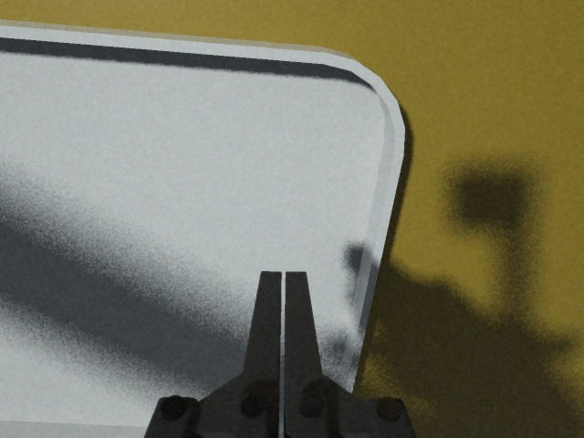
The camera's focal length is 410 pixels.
Say the depth of the tray at (176, 214). Round it. Write numbers in words.
twenty centimetres
Checking: how far is the point at (21, 138) from my camera right now? Round it. Write numbers in words.
eighteen centimetres
Could you estimate how far the point at (47, 430) is from the camera? Round it. Write numbers in words.
twenty-seven centimetres
What's the range from the camera to the point at (241, 63)? Round it. Write numbers in words.
seventeen centimetres
Tell me the distance from the viewpoint to the point at (136, 261). Round it. Write numbers in words.
twenty-one centimetres
